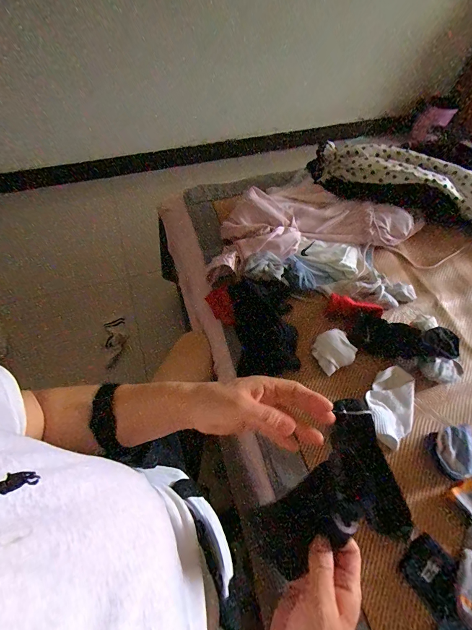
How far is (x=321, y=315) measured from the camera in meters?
0.658

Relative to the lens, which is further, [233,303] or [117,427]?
[233,303]

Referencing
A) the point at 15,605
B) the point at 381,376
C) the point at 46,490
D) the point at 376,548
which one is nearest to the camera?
the point at 15,605

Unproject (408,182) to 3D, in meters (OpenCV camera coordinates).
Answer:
(0.435, -0.335, 0.754)

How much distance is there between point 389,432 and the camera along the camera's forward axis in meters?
0.516

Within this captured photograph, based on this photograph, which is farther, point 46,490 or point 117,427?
point 117,427

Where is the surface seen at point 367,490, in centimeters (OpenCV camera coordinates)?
(22.8, 30.3, 51.5)

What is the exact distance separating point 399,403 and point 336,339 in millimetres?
159

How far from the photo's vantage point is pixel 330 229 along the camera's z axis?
77.6 cm

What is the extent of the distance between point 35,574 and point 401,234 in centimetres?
86.8

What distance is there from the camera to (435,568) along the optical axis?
443mm

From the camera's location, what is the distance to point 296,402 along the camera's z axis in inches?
12.72

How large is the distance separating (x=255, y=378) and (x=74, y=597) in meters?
0.216

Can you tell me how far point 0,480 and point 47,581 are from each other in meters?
0.063

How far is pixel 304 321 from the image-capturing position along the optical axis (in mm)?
663

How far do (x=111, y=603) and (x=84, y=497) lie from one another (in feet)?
0.210

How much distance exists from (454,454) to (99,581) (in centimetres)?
55.6

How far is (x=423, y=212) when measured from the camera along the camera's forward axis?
2.612ft

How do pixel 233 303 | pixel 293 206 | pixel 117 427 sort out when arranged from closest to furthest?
pixel 117 427, pixel 233 303, pixel 293 206

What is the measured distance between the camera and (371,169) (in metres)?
0.790

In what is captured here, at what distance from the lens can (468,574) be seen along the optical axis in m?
0.427

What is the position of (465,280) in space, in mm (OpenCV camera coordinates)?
(575, -87, 746)

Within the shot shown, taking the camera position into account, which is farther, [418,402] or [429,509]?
[418,402]
